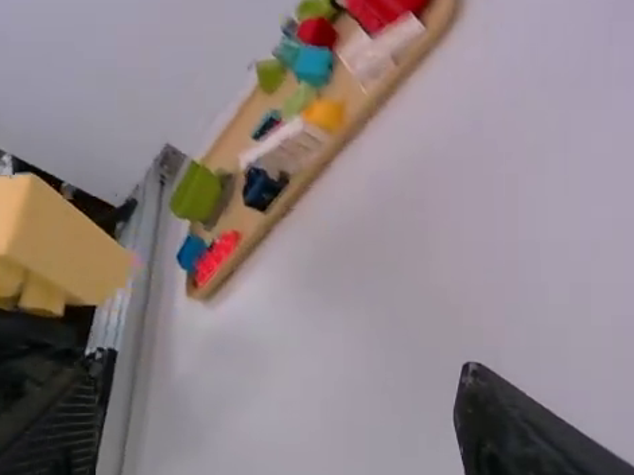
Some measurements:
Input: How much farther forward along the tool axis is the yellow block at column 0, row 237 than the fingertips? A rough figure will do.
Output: 0.02 m
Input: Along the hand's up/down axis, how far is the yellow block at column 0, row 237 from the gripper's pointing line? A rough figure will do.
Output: 0.02 m up
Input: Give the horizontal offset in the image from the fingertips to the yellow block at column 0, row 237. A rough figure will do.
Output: 0.06 m left
